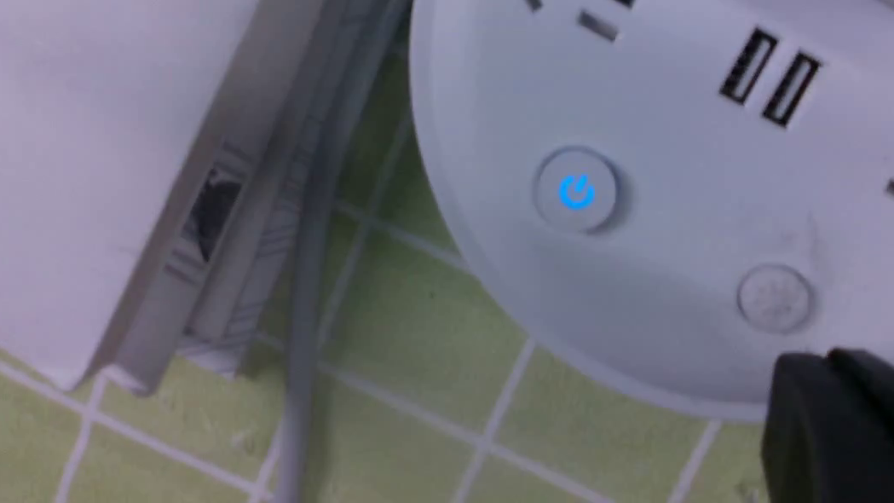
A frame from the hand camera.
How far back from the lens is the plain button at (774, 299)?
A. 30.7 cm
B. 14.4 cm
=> B
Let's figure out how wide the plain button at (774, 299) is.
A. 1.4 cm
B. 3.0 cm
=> A
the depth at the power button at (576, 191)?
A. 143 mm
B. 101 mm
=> A
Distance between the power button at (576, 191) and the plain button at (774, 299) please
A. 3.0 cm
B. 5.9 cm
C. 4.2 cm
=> C
